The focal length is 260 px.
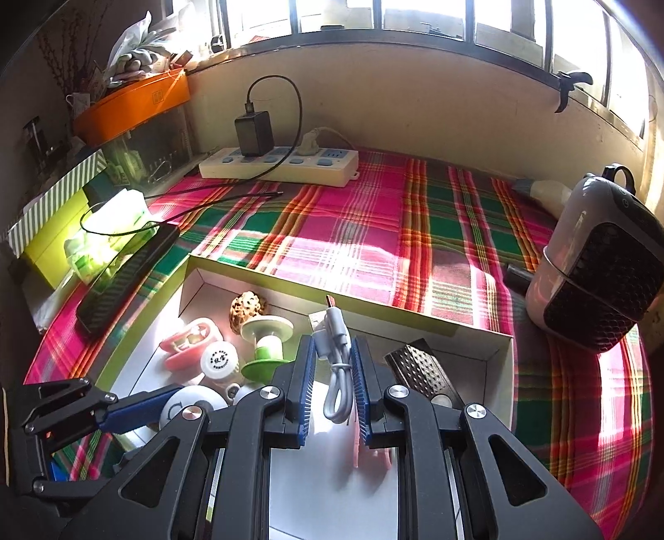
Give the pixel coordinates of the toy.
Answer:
(183, 405)

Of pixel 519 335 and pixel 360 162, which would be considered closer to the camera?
pixel 519 335

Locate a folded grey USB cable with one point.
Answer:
(334, 362)

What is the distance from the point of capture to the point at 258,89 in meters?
0.354

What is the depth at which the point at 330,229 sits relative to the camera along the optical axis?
24.9cm

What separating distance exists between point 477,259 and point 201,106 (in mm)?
560

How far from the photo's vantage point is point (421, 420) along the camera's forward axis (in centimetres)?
6.4

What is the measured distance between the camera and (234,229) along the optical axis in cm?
26.2

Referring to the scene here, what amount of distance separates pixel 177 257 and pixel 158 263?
0.086 feet

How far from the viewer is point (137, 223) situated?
255 millimetres

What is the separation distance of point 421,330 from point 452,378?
0.131 ft

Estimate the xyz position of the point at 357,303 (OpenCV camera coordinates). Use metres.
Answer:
(0.017, 0.015, 0.153)

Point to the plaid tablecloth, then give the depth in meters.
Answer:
(374,233), 0.243 meters

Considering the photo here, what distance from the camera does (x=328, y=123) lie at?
38.1 centimetres

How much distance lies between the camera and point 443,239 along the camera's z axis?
237 millimetres

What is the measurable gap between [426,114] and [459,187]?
0.132m

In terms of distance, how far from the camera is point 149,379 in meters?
0.147

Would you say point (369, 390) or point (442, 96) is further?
point (442, 96)

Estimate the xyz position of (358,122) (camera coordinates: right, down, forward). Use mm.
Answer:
(47, -259, 367)
